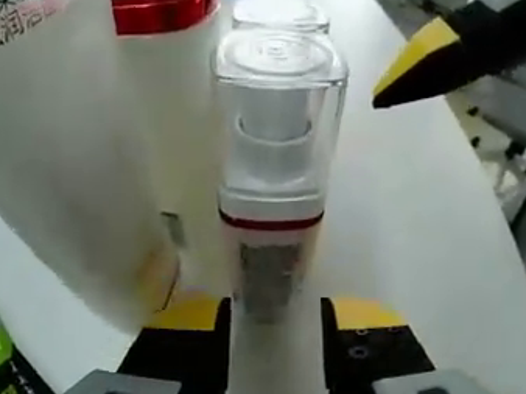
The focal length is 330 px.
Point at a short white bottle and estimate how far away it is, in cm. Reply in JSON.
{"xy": [280, 78], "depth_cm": 6.3}
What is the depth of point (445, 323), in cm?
13.6
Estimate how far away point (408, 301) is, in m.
0.147
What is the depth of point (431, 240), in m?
0.176
